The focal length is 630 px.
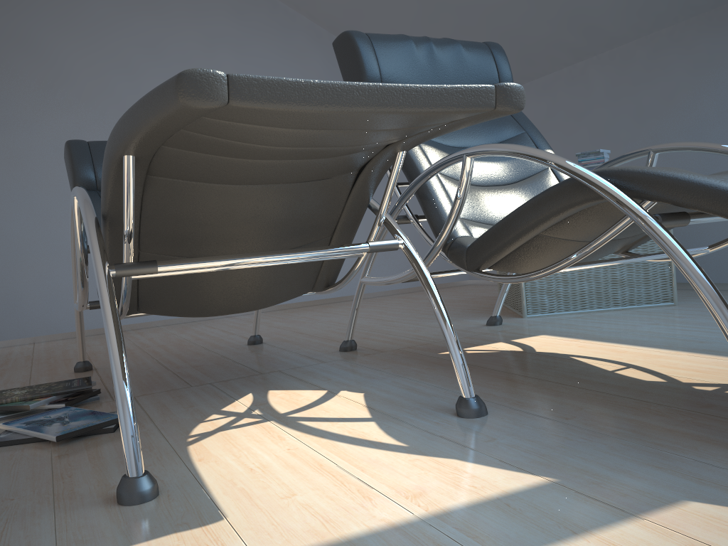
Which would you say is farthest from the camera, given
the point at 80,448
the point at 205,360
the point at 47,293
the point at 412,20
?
the point at 412,20

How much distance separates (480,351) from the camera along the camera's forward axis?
231cm

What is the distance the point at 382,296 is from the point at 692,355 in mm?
3300

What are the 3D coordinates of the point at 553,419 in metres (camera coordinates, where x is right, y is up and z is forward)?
(0.42, -0.33, 1.40)

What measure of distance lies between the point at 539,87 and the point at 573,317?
2.21 metres

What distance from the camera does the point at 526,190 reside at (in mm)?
2284

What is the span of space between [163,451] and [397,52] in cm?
169

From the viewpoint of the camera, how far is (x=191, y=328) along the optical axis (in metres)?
4.03

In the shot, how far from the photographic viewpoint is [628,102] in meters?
3.87

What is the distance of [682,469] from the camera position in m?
1.06

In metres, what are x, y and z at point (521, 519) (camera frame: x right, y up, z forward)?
(0.23, -0.37, 0.93)

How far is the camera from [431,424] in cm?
146

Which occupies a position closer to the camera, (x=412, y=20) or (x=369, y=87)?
(x=369, y=87)

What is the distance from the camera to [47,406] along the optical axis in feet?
6.33

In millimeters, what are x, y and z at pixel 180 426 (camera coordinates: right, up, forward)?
(-477, -399, 1642)

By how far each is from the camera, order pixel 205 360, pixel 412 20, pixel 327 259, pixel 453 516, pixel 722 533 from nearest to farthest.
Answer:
pixel 722 533 → pixel 453 516 → pixel 327 259 → pixel 205 360 → pixel 412 20

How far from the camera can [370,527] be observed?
3.13 ft

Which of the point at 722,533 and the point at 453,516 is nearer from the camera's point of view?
the point at 722,533

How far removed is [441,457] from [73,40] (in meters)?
3.97

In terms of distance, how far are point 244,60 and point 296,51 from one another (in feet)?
1.37

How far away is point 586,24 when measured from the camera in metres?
3.80

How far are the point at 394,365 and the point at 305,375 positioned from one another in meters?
0.31

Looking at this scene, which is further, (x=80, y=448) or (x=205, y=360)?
(x=205, y=360)
